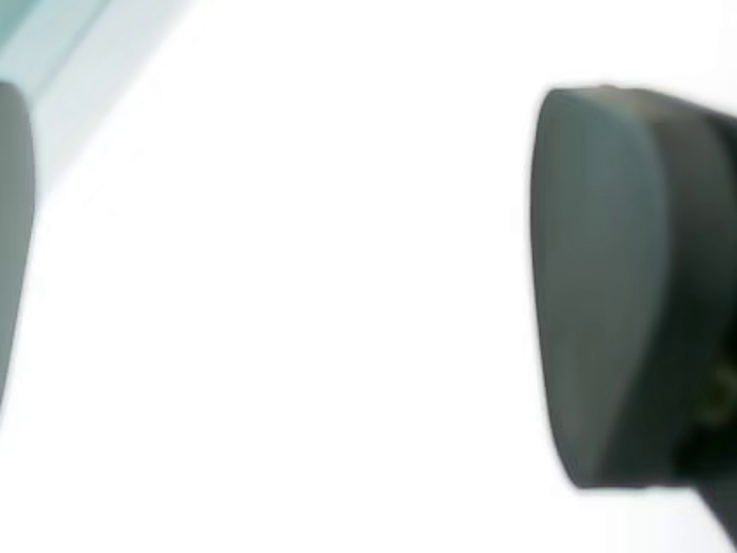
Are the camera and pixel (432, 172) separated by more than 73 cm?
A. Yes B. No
B. No
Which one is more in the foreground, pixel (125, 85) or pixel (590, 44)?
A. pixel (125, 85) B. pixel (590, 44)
B. pixel (590, 44)
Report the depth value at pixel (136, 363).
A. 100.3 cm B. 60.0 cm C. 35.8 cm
C. 35.8 cm
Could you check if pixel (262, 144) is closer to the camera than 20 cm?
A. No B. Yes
A. No
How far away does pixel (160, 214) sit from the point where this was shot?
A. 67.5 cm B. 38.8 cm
B. 38.8 cm
